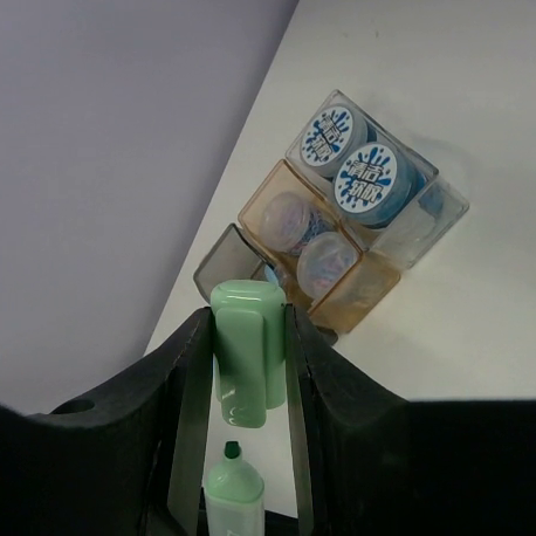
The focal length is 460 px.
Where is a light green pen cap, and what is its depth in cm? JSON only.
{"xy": [247, 307], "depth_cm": 13.6}
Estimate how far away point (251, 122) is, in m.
0.636
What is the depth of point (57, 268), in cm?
58.7
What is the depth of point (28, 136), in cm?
52.3
